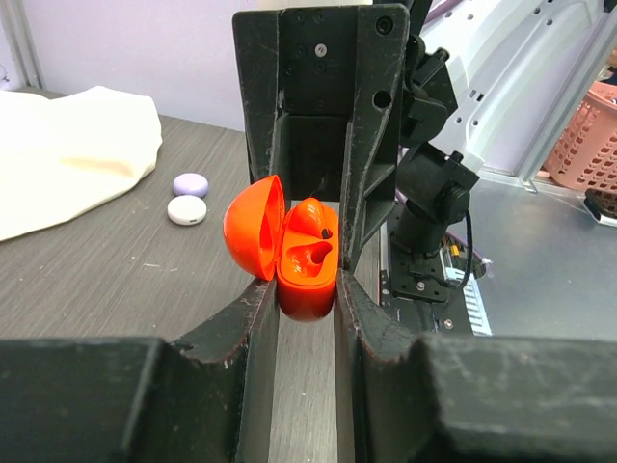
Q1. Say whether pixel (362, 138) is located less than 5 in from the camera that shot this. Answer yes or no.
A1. No

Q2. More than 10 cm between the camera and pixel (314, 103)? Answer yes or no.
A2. Yes

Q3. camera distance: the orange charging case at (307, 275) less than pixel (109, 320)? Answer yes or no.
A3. Yes

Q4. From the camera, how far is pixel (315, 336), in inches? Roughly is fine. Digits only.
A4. 15

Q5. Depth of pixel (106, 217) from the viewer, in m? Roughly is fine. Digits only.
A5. 0.48

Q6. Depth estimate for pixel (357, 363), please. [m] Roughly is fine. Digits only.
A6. 0.07

